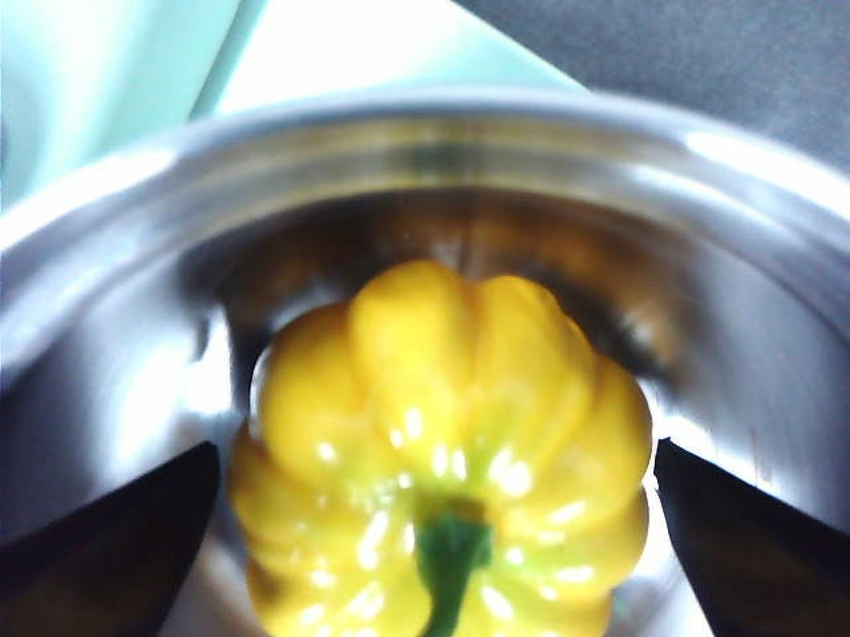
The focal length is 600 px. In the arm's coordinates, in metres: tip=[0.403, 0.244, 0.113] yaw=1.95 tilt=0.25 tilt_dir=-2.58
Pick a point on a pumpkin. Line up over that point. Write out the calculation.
Pumpkin: pixel (444, 512)
Spot straight below the gripper: (440, 460)
Offset right in the image ≈ 0.002 m
Offset up in the image ≈ 0.001 m
Image right, in the arm's axes = (cos(yaw), sin(yaw)) = (cos(1.95), sin(1.95)) = (-0.370, 0.929)
Image up, in the arm's axes = (-sin(yaw), cos(yaw)) = (-0.929, -0.370)
Move = offset right · image right + offset up · image up = 0.002 · (-0.370, 0.929) + 0.001 · (-0.929, -0.370) = (-0.002, 0.001) m
Goal = tip + move = (0.403, 0.244) + (-0.002, 0.001) = (0.401, 0.245) m
Length of the move = √((-0.002)² + 0.001²) = 0.002 m
Lined up already (within 0.02 m)? 0.002 < 0.02, so yes
